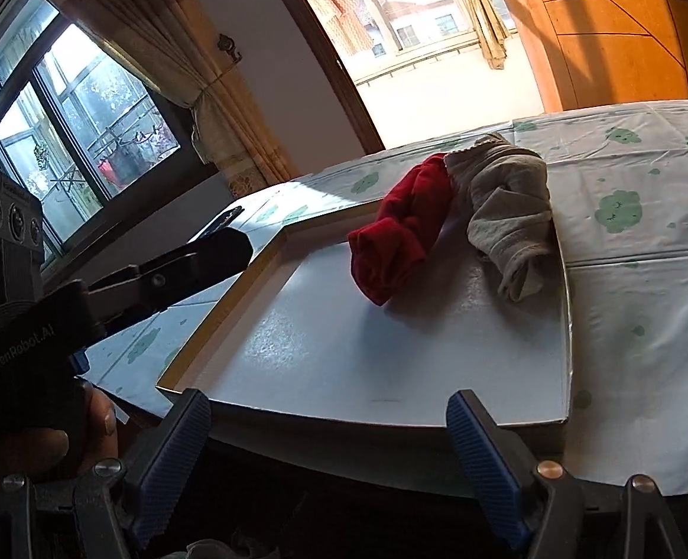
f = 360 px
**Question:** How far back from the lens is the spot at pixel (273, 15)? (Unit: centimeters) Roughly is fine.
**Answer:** ~96 cm

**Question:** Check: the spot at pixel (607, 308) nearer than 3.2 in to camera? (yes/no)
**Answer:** No

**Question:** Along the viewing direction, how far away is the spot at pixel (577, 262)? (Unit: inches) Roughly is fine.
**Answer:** ~9 in

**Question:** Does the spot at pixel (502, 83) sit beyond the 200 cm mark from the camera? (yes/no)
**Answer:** Yes

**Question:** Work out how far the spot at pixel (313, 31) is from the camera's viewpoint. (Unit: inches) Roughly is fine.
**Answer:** ~39 in

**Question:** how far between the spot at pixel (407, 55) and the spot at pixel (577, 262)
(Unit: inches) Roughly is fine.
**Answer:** ~108 in

